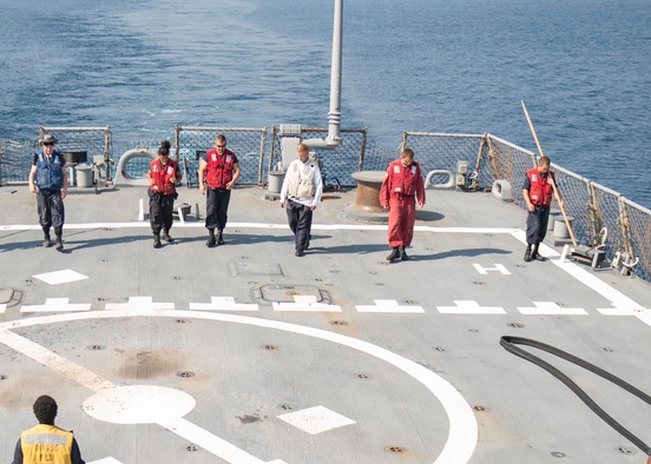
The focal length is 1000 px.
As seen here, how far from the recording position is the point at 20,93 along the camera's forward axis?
5885 cm

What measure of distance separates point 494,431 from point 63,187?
29.9 feet

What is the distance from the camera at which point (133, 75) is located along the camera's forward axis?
6691cm

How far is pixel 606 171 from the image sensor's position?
164 feet

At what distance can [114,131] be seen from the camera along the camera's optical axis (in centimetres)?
4790

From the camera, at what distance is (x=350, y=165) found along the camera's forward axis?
38.9 m

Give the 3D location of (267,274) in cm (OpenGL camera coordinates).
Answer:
(-95, -70, -1620)

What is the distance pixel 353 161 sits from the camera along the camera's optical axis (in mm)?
39763

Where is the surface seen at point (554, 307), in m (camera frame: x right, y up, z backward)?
(3.43, -1.15, -15.40)

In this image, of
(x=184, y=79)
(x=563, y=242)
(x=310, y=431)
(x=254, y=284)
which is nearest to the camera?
(x=310, y=431)

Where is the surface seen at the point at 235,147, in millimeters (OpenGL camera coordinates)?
(-3817, 3562, -42106)

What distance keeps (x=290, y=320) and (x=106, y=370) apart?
3080mm

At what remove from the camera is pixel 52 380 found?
38.0ft

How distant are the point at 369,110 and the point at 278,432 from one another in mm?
51232

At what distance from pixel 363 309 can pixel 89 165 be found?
31.5ft

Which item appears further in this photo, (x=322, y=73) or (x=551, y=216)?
(x=322, y=73)

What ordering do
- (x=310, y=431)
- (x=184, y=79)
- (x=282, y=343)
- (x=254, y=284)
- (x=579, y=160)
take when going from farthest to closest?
(x=184, y=79) > (x=579, y=160) > (x=254, y=284) > (x=282, y=343) > (x=310, y=431)

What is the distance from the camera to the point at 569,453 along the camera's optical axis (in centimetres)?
1064

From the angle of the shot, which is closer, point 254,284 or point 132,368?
point 132,368

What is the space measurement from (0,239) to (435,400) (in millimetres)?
9496

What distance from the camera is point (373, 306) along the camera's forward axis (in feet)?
49.1

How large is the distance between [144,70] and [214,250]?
180 feet
